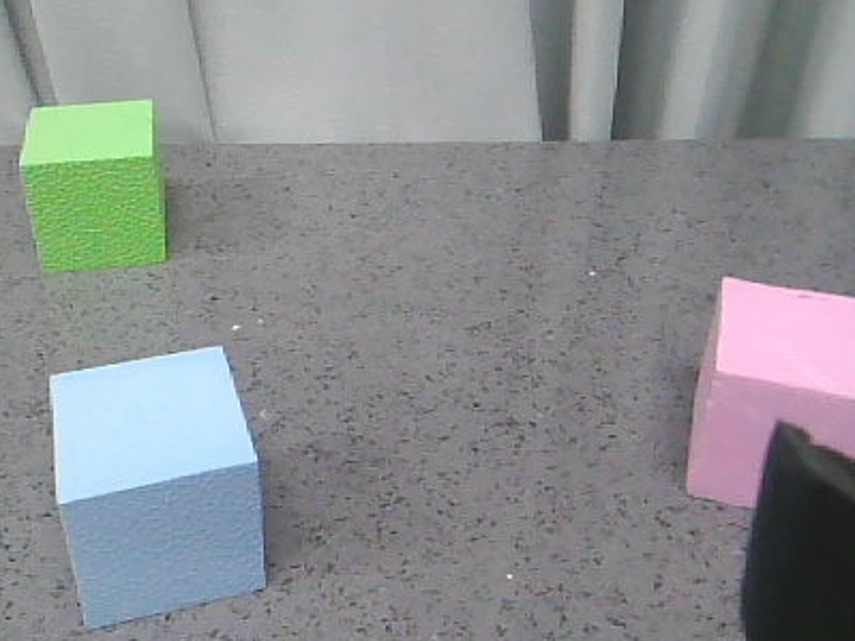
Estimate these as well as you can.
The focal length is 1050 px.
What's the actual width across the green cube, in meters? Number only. 0.062
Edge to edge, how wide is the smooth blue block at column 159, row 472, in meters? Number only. 0.060
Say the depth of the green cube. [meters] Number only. 0.490
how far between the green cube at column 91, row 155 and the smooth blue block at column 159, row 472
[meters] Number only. 0.214
